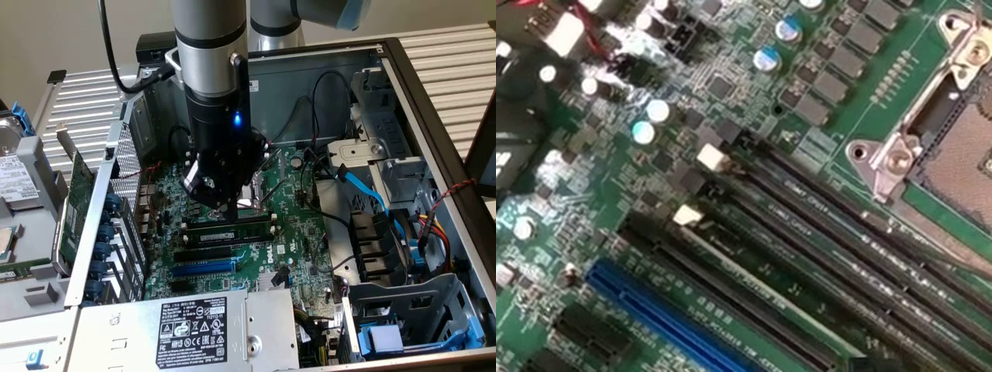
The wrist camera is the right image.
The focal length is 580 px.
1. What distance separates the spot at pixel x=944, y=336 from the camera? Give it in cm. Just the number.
20
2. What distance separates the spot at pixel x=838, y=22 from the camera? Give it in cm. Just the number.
20
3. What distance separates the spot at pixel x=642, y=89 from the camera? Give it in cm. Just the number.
21
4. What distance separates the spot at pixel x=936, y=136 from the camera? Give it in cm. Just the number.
19
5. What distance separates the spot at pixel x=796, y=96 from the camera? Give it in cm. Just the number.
20
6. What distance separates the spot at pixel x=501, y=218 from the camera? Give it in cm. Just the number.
23
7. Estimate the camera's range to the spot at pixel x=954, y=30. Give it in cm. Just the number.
19
